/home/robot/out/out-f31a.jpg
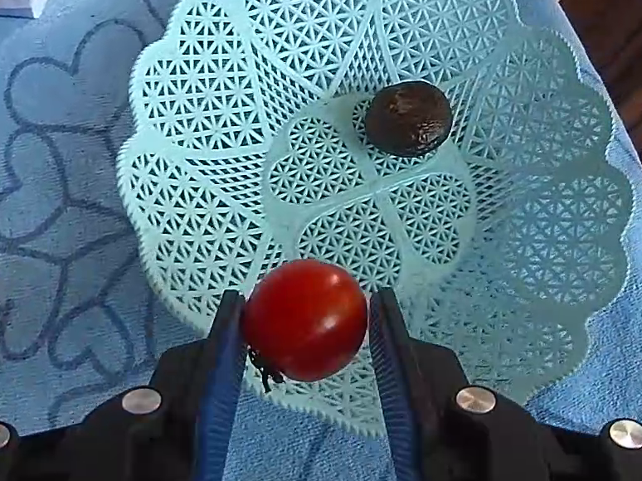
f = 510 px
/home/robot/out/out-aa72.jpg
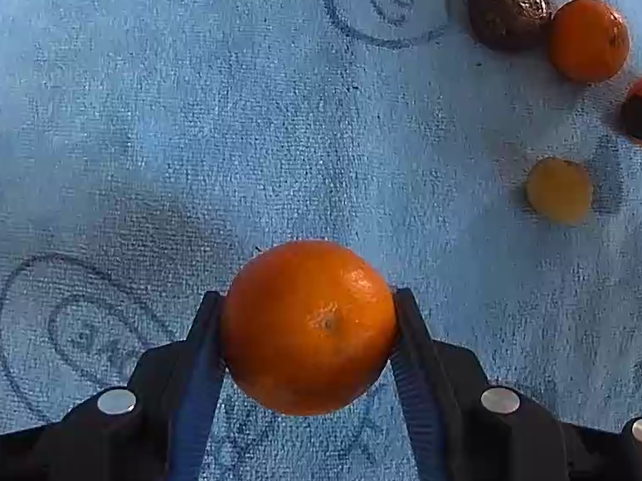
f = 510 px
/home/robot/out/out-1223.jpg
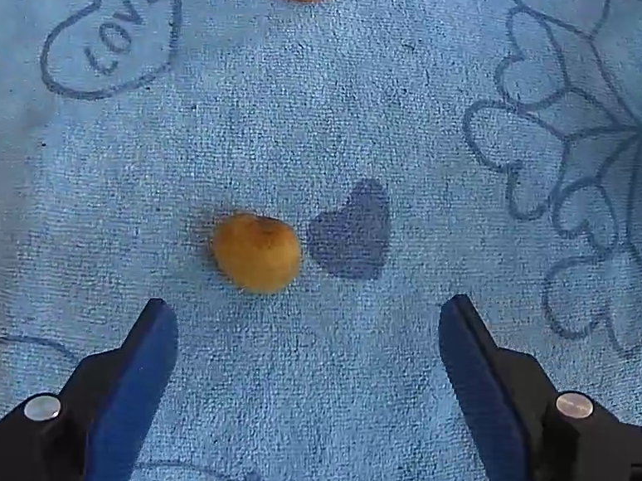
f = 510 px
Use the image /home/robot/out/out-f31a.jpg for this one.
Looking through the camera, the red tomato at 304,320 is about 4.1 inches away.
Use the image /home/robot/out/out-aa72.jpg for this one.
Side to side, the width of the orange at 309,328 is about 1.5 inches.
